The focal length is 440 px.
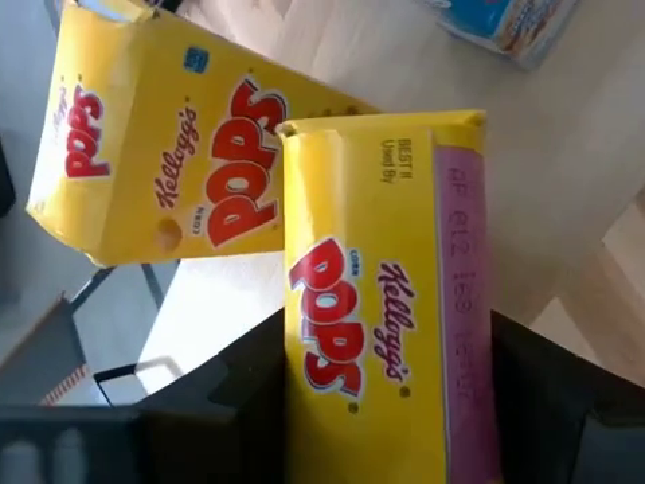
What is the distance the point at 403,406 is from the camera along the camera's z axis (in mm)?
70

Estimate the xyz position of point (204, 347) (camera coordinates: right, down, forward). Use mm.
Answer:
(-78, 71, 296)

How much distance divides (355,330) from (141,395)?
0.320m

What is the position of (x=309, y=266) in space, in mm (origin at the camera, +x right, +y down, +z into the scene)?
(-2, 4, 77)

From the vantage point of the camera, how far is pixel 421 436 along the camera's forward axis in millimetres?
70

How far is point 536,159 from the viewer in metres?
0.170

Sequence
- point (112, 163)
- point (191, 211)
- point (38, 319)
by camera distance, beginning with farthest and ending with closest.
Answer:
point (38, 319), point (191, 211), point (112, 163)

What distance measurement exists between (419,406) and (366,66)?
18.7 centimetres

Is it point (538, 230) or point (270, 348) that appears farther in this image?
point (538, 230)

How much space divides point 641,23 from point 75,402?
3072mm

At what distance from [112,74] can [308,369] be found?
0.094m

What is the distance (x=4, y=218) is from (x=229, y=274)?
3.629 metres

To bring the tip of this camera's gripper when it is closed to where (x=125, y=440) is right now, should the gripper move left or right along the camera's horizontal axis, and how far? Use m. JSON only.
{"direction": "left", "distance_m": 0.033}

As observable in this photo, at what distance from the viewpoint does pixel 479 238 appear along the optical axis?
7.6 cm

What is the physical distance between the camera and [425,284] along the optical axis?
7.2 centimetres

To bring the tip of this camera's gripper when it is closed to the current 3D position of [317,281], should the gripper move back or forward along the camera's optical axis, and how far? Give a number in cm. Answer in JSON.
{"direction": "back", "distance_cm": 3.3}

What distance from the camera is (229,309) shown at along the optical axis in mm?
282

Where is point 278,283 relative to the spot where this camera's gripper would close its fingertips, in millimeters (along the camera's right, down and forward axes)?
(-42, 4, 148)

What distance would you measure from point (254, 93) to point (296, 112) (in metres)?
0.022

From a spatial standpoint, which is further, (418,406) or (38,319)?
(38,319)

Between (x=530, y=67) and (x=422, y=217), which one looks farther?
(x=530, y=67)

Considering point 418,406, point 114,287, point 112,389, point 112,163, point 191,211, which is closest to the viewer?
point 418,406

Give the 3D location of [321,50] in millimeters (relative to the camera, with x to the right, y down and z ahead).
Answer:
(0, -102, 233)

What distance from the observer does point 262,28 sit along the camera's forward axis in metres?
0.462

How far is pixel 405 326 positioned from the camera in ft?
0.234

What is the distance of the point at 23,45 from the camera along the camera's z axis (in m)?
2.947

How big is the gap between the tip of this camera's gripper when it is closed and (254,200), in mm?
83
